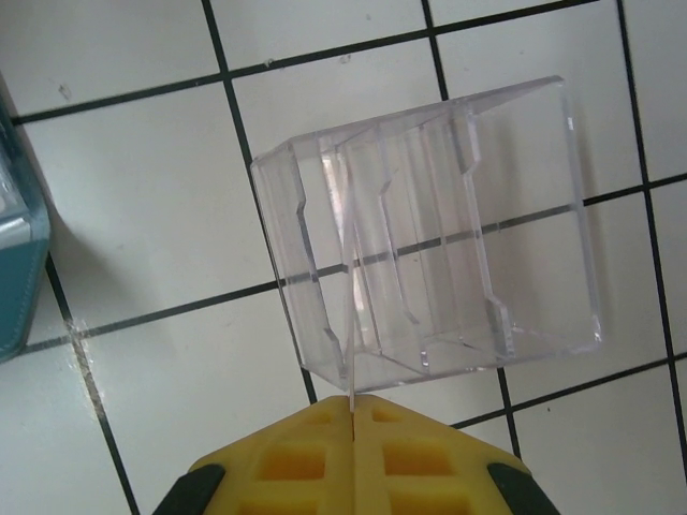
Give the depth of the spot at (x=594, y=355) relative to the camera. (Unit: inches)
Estimated at 9.2 in.
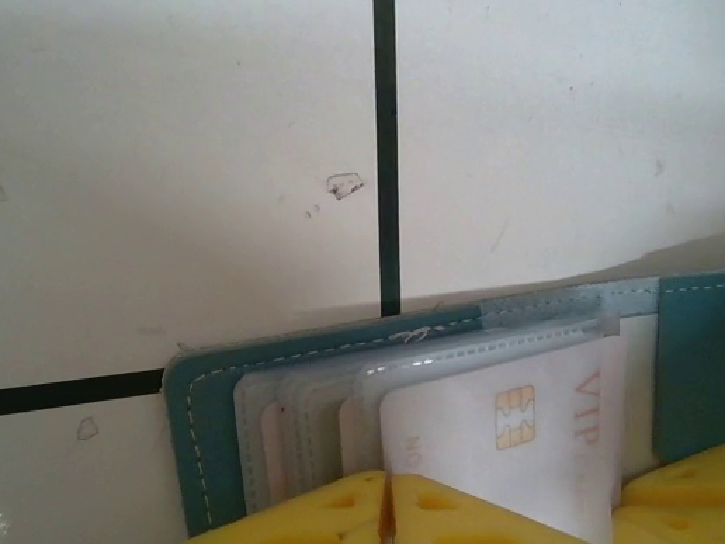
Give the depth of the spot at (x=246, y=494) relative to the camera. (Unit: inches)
Estimated at 3.6 in.
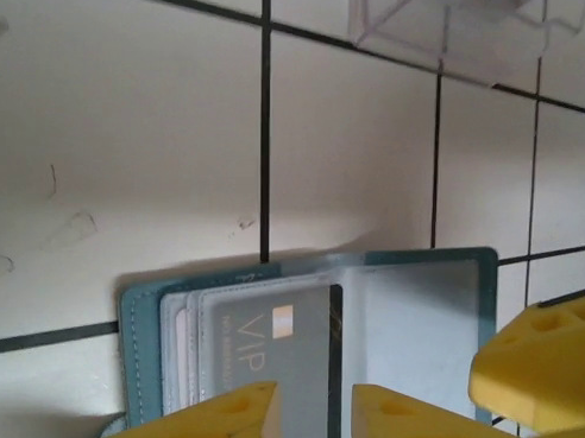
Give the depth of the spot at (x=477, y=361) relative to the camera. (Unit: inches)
Estimated at 5.3 in.
